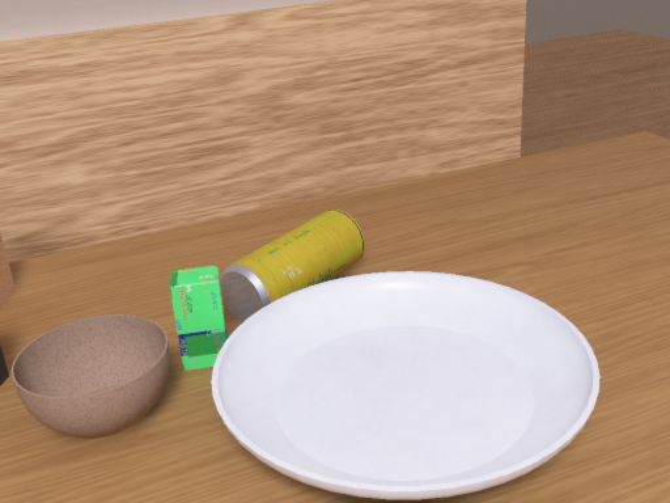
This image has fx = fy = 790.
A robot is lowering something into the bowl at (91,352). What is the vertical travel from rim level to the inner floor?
Around 1.8 in.
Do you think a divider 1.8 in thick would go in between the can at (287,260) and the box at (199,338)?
No.
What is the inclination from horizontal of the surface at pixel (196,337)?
Around 90 deg.
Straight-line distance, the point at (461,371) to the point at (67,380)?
Around 10.8 in.
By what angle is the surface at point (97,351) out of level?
Around 67 deg.
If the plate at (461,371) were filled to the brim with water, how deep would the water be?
Around 1.1 in.
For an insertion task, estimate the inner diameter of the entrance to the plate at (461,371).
Around 9.4 in.
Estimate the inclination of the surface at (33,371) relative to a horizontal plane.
Around 77 deg.
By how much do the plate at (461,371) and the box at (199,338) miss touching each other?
Around 0.4 in.
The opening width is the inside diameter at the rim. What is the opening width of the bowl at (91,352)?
Around 3.8 in.
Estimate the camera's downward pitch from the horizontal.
Around 25 deg.
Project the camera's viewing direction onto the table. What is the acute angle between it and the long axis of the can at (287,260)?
Around 39 deg.
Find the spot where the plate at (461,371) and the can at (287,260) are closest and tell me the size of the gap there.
Around 0.4 in.
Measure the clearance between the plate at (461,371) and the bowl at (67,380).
Around 1.2 in.
